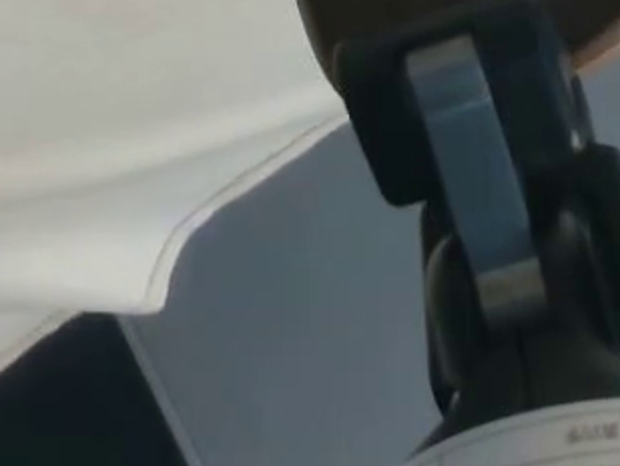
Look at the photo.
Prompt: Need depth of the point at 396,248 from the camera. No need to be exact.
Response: 1.26 m.

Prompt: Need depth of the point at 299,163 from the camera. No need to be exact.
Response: 1.30 m.

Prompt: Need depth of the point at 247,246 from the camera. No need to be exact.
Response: 1.35 m.

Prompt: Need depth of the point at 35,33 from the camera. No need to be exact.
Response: 0.38 m.

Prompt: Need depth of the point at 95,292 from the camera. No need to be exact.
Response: 0.65 m.

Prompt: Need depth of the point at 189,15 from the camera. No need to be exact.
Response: 0.42 m.

